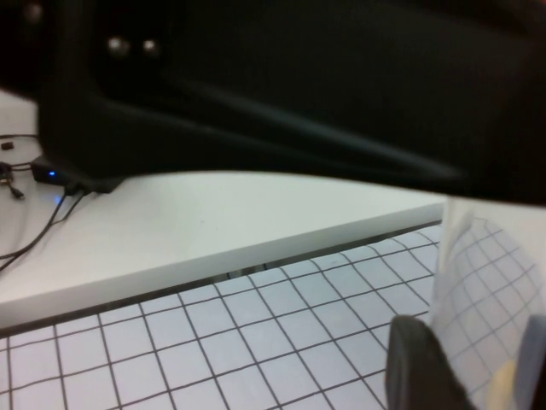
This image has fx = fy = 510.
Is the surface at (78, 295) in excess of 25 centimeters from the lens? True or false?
true
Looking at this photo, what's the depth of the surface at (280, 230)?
62.5 centimeters
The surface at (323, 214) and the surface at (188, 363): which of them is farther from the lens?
the surface at (323, 214)
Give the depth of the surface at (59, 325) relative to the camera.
48.8 centimeters
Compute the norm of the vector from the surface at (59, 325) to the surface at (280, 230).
26.5 centimeters
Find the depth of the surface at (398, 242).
62.5 centimeters
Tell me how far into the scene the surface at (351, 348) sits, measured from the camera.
47.8 centimeters
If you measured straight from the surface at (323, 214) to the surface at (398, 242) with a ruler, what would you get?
9.8 centimeters
